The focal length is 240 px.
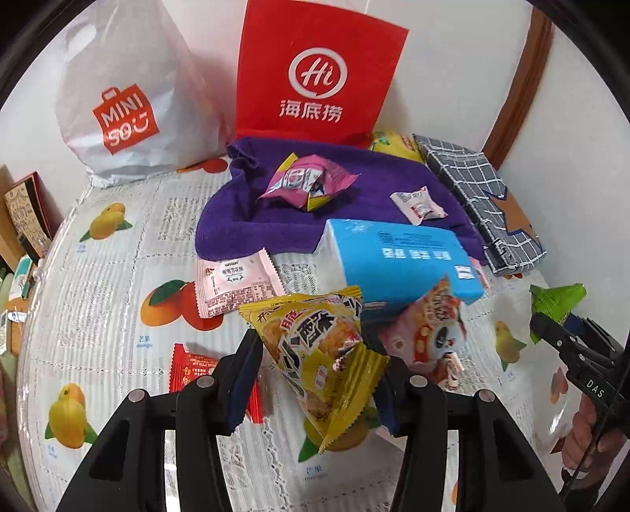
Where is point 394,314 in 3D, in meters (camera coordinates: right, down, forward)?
(0.069, 0.034, 0.190)

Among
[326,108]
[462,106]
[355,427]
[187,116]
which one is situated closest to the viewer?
[355,427]

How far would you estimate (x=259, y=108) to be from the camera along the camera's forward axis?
11.56 inches

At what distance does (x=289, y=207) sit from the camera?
0.289m

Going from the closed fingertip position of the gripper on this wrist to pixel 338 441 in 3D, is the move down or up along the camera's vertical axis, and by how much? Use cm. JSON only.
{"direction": "down", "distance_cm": 9.1}

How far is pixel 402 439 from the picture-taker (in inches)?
6.03

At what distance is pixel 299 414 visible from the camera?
0.528 feet

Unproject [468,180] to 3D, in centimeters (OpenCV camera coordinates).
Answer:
(34.8, -20.6, 42.2)

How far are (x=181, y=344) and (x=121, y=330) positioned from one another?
7.1 centimetres

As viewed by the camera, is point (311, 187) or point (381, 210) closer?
point (311, 187)

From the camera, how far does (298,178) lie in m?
0.245

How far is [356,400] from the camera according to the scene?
0.073 metres

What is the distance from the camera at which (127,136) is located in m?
0.218

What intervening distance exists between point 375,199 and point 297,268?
0.591 ft

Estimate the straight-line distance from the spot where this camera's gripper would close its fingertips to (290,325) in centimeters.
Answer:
4.1

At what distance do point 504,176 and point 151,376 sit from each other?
0.885 m

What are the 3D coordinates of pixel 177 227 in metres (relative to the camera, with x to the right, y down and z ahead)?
(-0.153, -0.053, 0.245)

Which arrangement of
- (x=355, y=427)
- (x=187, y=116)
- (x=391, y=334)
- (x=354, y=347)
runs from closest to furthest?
(x=354, y=347) < (x=355, y=427) < (x=391, y=334) < (x=187, y=116)

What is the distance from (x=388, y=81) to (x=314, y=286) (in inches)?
13.00

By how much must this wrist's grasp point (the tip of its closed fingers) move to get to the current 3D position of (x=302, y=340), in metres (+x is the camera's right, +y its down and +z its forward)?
(-0.003, -0.011, -0.046)

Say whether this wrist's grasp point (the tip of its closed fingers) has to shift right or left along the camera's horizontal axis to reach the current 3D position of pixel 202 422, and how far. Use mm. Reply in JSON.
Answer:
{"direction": "left", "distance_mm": 30}

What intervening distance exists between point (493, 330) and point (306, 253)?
0.847ft

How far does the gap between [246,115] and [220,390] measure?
36.6cm

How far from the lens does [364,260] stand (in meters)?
0.184

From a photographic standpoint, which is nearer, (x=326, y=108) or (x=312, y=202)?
(x=312, y=202)

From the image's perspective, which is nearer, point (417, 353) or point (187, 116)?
point (417, 353)

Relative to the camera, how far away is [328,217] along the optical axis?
0.290 meters
